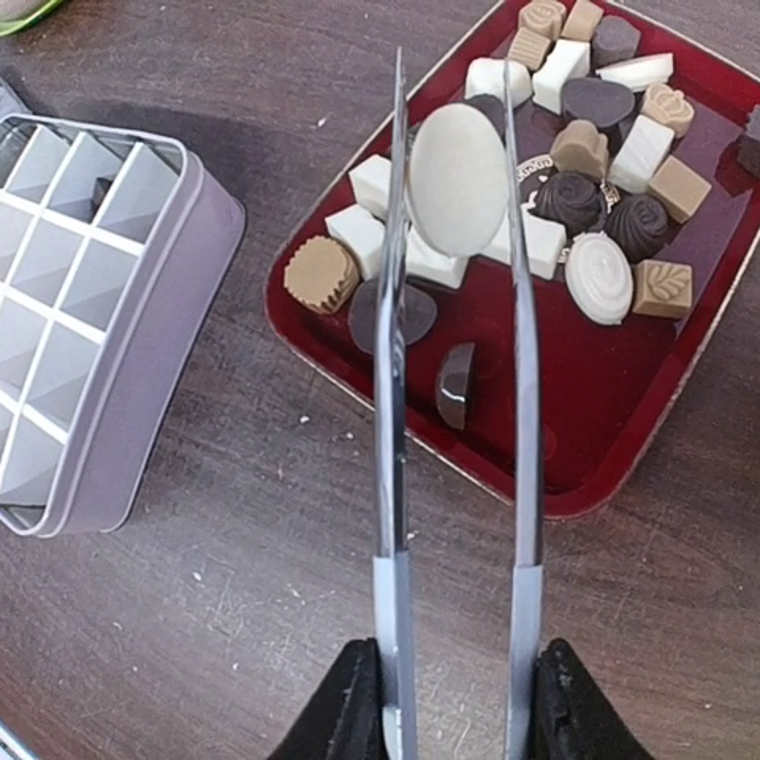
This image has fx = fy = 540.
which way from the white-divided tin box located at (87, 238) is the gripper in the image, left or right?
right
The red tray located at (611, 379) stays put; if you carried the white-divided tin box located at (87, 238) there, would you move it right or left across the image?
right
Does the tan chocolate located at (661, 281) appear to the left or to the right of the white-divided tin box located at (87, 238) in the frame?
right
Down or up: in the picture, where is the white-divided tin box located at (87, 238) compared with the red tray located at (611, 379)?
up
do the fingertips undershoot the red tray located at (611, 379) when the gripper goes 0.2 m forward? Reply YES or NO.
NO
